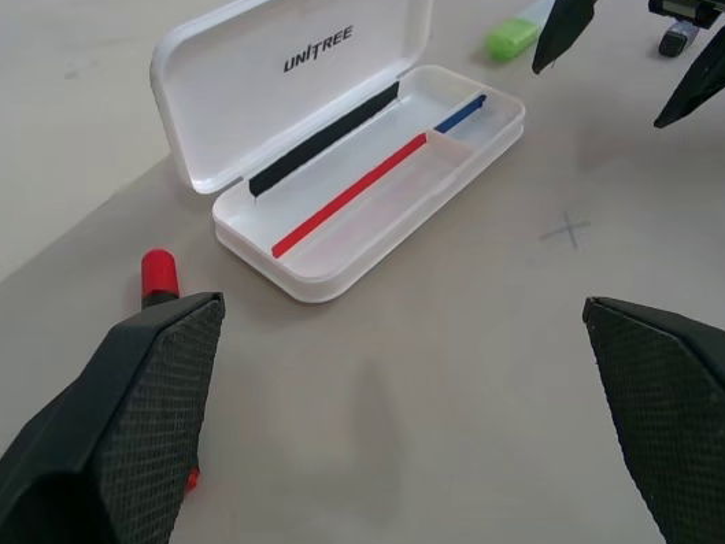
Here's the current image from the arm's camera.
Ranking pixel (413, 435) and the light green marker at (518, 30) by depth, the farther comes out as the light green marker at (518, 30).
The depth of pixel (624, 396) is 9 centimeters.
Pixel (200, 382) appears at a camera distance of 9 centimeters.
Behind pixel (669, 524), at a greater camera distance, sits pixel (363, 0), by 21 centimeters.
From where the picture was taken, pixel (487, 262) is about 26 centimeters away.
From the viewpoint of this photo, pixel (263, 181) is 29 centimeters away.
